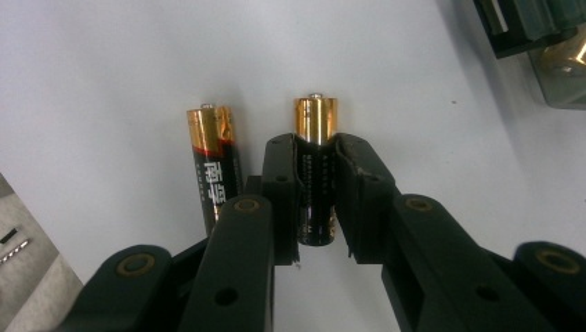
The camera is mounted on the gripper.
(1) How far is the box at <531, 26> from me, looking through this camera (m)? Leave out the unit.
Solution: 0.076
(2) How far is the surface at <488, 96> from me, looking through this camera (m)? Leave out the unit.
Solution: 0.101
(3) How far is the surface at <214, 197> from me, looking through this camera (m)? Leave out the unit.
Solution: 0.099
(4) How far is the surface at <65, 18> from me, looking through this camera (m)? Leave out the unit.
Solution: 0.102
